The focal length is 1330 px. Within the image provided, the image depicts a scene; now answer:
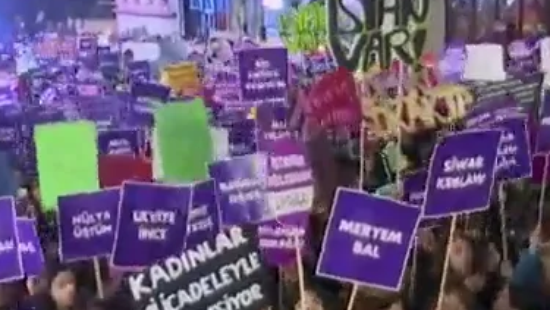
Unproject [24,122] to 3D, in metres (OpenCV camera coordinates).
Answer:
(-2.71, -0.35, 14.41)

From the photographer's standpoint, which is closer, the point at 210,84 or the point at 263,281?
the point at 263,281

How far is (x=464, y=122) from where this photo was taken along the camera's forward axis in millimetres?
10996

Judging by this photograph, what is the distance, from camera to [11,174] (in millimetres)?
11199

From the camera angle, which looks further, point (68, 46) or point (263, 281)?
point (68, 46)

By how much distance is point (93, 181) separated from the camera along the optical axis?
8.17 m

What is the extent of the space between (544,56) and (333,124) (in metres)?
1.87

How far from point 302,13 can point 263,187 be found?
884 centimetres

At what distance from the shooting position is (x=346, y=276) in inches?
258

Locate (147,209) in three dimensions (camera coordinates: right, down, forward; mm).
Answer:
(-725, 309, 7552)

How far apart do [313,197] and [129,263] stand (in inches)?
60.9

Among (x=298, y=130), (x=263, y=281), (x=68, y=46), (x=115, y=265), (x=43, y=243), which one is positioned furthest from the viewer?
(x=68, y=46)

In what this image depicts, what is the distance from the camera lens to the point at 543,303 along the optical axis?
7274 millimetres

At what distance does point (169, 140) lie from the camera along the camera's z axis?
29.8ft

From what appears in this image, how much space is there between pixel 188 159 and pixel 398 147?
6.84 ft

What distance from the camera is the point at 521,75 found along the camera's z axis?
11.6 metres

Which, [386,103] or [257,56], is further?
[257,56]

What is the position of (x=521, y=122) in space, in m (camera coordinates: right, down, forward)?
(1.73, -0.23, 9.30)

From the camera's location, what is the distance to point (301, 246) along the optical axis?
26.0 feet

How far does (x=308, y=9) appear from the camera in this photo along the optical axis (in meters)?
16.9

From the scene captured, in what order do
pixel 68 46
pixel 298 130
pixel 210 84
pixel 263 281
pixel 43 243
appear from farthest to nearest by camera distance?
pixel 68 46, pixel 210 84, pixel 298 130, pixel 43 243, pixel 263 281

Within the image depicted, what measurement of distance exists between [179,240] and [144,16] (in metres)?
42.9

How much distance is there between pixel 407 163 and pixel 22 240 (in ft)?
15.5
